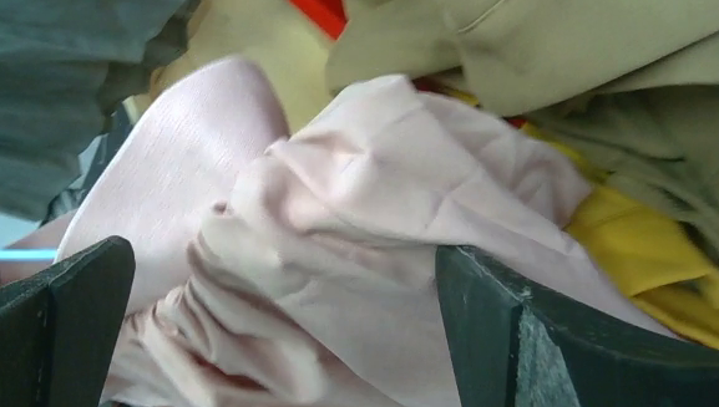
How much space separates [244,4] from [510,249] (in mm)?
480

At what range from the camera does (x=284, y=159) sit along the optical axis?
0.15m

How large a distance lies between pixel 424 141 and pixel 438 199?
1.7 centimetres

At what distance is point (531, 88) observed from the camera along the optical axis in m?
0.20

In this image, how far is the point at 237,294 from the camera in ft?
0.53

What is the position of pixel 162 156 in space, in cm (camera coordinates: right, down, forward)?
(-6.7, -1.6, 17.9)

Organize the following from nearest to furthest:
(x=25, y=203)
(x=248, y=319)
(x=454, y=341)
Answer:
(x=454, y=341) < (x=248, y=319) < (x=25, y=203)

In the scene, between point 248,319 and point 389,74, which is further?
point 389,74

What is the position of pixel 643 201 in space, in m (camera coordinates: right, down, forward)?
(0.109, -0.001, 0.218)

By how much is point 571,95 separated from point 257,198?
11.1 centimetres

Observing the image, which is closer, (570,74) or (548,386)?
(548,386)

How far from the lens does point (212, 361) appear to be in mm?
173

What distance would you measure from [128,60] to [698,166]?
1.235 ft

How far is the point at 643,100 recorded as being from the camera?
0.753 feet

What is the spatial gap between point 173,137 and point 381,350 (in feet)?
0.32

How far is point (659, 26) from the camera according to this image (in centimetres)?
15.5

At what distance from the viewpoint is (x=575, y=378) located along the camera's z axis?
7.8cm

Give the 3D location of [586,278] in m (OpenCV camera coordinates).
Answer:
(0.057, 0.019, 0.143)

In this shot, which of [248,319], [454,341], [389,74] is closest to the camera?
[454,341]

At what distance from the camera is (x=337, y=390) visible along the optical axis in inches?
6.71

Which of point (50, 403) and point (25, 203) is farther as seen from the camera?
point (25, 203)

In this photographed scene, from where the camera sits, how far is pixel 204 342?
17.0cm

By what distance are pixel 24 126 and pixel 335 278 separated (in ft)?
1.39
